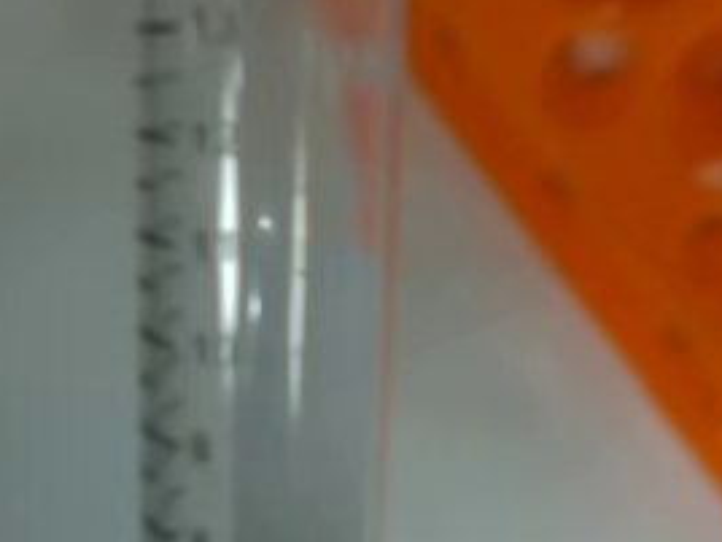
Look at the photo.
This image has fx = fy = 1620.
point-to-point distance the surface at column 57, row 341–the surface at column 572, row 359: 4.0 inches.
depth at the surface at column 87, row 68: 13.1 inches.
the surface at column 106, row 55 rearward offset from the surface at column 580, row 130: 2.3 inches.
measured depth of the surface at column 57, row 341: 12.6 inches.
